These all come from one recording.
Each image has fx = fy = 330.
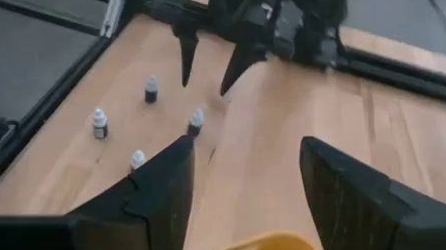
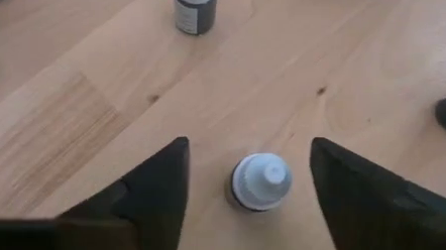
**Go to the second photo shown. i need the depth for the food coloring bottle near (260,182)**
The food coloring bottle near (260,182) sits 9.8 cm from the camera.

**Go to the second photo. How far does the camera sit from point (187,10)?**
The estimated depth of point (187,10) from the camera is 13.8 cm.

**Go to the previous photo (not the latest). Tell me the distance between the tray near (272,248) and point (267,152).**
The vector from the tray near (272,248) to point (267,152) has a length of 18.9 cm.

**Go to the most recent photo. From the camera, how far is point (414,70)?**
Measured from the camera, point (414,70) is 16.2 cm away.

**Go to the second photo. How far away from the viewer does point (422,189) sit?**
The distance between the lens and point (422,189) is 7.5 cm.

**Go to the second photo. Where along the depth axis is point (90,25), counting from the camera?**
The depth of point (90,25) is 15.4 cm.

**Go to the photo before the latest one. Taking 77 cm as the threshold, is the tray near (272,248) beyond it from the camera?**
no

